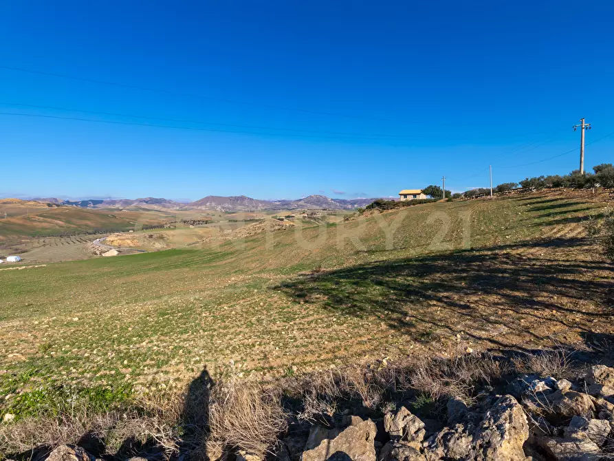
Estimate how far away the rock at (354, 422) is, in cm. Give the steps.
Edges: (341, 424), (363, 420)
True size ~ 36.2 cm
Apparent size = sqrt((363 - 341)**2 + (424 - 420)**2) = 22 px
Focal length ~ 280 px
Depth = focal length * true size / apparent size = 280 * 36.2 / 22 = 460.7 cm
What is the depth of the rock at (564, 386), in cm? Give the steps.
Edges: (554, 385), (572, 385)
True size ~ 27.7 cm
Apparent size = 572 - 554 = 18 px
Depth = focal length * true size / apparent size = 280 * 27.7 / 18 = 430.9 cm
